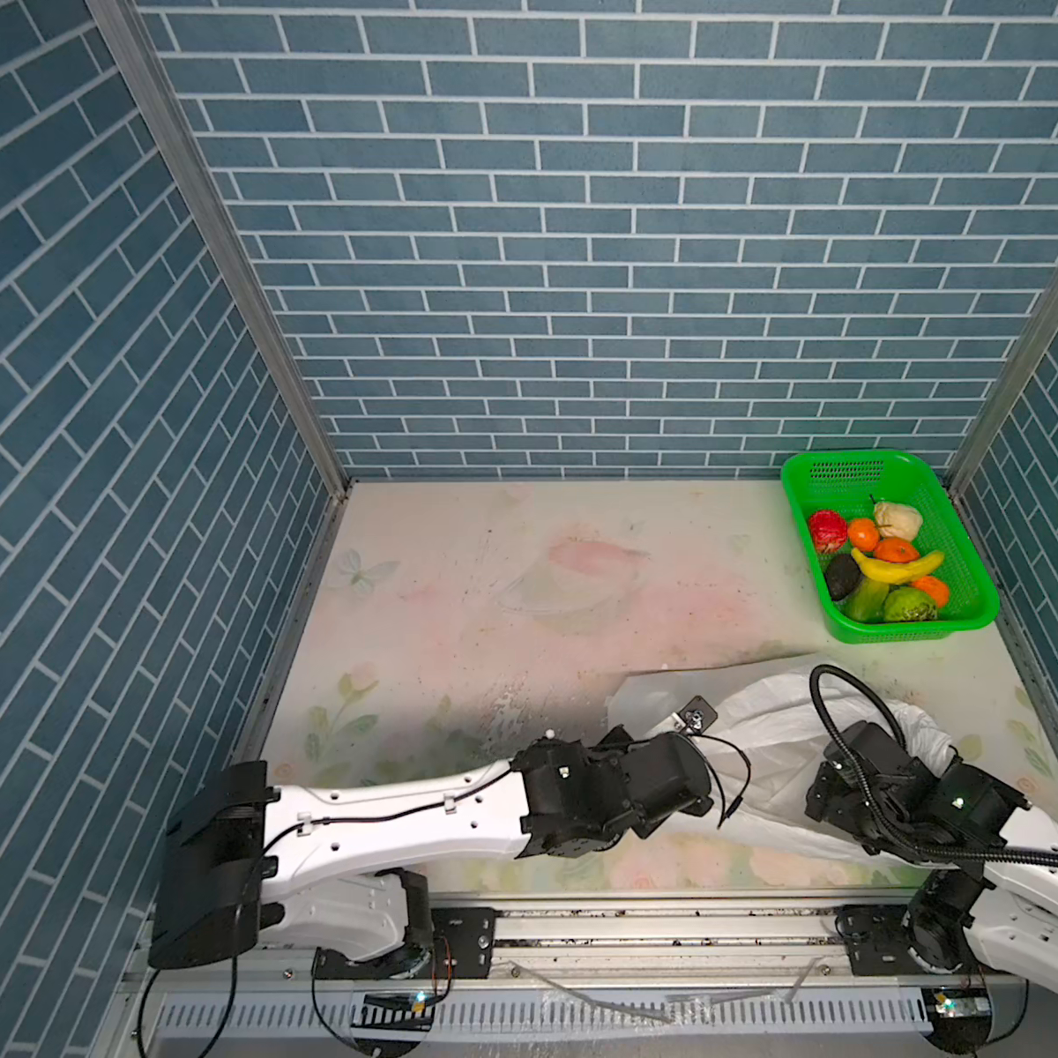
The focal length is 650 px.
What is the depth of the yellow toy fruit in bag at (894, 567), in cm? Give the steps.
Real size ≈ 12.4 cm
Opposite edges: (855, 565), (932, 569)
Size in the image = √((932 - 855)² + (569 - 565)²) = 77 px
Distance from the camera = focal length × real size / size in the image = 650 × 12.4 / 77 = 104.7 cm
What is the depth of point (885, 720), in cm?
74.8
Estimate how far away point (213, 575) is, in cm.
89.5
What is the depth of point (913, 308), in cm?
101.0
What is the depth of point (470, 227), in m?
0.910
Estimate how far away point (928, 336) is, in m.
1.044
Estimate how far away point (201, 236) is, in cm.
88.4
